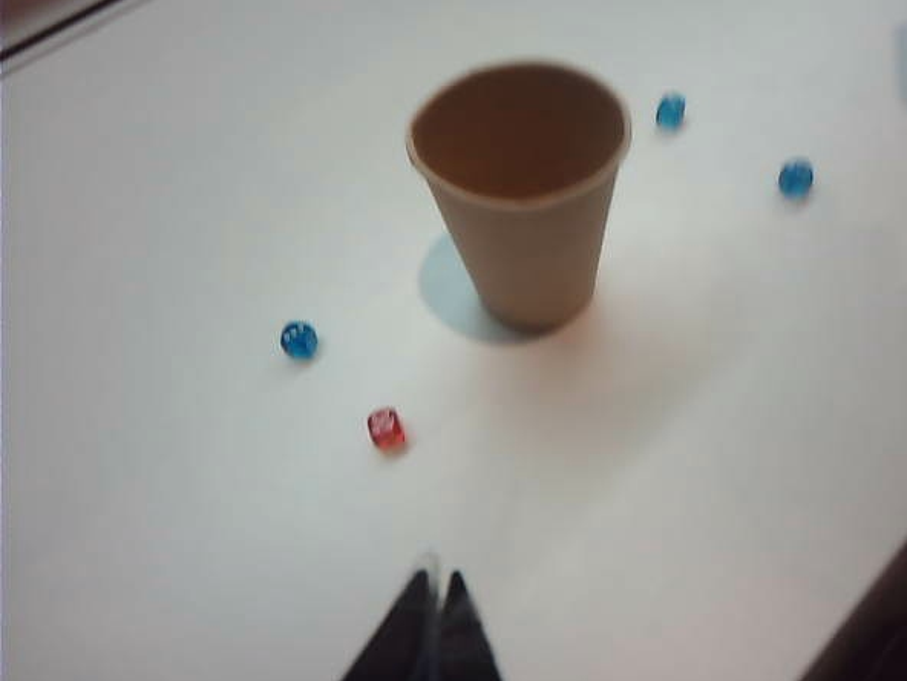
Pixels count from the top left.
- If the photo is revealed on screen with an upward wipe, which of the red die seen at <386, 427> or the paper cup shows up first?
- the red die
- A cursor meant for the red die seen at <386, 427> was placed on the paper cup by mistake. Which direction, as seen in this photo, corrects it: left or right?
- left
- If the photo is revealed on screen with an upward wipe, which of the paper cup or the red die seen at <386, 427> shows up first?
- the red die
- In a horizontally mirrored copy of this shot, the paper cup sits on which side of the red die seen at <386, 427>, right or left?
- left
